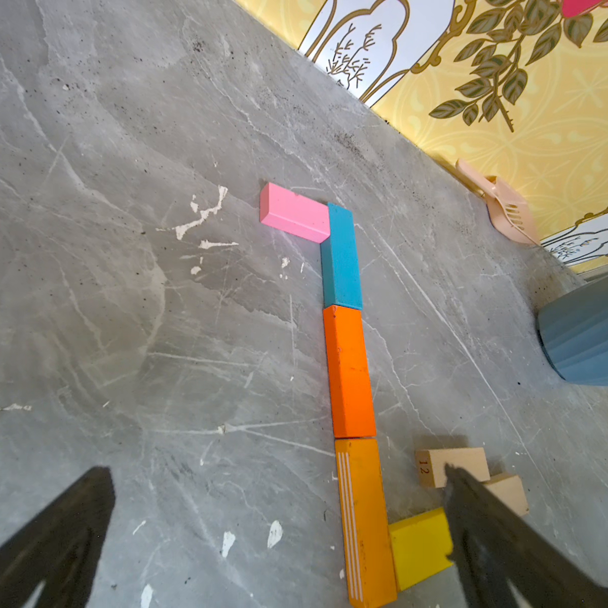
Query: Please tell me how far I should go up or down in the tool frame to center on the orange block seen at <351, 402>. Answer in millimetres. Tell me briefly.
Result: You'd move 84 millimetres down.
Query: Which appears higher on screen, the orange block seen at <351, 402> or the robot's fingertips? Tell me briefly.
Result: In the picture, the orange block seen at <351, 402> appears higher than the robot's fingertips.
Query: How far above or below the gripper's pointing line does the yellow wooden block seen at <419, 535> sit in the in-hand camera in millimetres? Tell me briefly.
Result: Move 155 millimetres down.
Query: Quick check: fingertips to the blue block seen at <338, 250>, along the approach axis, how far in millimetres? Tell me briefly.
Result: 207 millimetres or so.
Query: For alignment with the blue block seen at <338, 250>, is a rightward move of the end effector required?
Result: Yes.
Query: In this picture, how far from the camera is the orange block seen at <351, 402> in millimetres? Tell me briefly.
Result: I'd estimate 241 millimetres.
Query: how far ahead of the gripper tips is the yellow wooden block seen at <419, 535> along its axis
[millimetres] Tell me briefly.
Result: Roughly 76 millimetres.
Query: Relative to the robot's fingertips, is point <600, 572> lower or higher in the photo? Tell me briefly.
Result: Point <600, 572> is lower in the photo.
